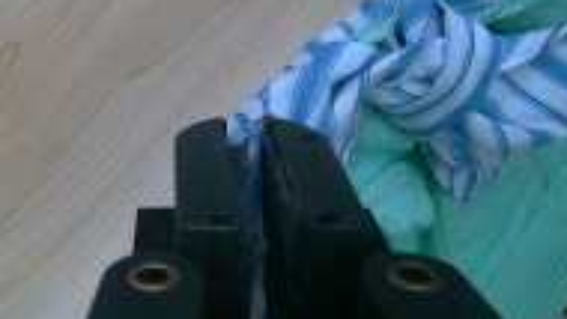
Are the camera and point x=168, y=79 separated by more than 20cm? Yes.
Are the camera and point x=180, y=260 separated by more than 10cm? No.
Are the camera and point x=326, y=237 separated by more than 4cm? Yes.
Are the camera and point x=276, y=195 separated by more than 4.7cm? Yes.
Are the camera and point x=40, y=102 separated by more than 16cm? Yes.
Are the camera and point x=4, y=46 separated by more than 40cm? No.
